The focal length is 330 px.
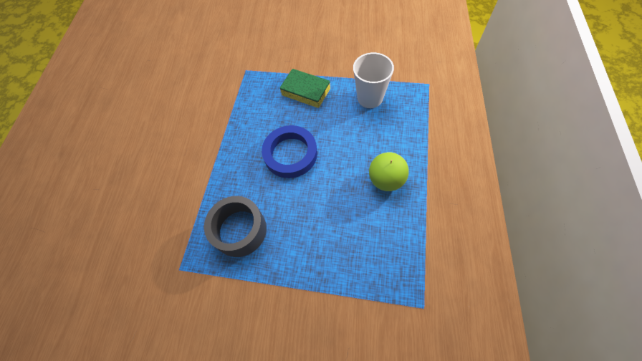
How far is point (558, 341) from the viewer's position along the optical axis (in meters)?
0.66

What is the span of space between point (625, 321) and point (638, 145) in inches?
55.49

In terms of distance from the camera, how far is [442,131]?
0.69 metres

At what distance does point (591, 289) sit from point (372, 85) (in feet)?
1.74

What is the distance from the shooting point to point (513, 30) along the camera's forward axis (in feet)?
2.92

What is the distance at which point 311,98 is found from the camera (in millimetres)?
718

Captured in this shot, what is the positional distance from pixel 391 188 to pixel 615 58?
1.87 metres

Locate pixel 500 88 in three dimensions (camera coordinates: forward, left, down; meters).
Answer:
(0.957, -0.518, -0.266)

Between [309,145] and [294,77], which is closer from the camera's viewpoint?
[309,145]

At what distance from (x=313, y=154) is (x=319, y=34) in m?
0.37

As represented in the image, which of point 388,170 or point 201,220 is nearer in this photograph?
point 388,170

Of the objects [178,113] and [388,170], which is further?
[178,113]

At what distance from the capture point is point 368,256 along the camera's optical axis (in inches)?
23.16

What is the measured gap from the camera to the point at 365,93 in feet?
2.23

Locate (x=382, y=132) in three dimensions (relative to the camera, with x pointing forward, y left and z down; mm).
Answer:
(699, -131, -100)

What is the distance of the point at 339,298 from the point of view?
56.2 cm

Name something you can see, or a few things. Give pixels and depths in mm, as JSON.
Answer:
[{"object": "cup", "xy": [372, 72], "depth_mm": 713}, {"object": "sponge", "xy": [305, 88], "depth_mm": 731}]

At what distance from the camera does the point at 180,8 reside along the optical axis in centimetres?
91.9
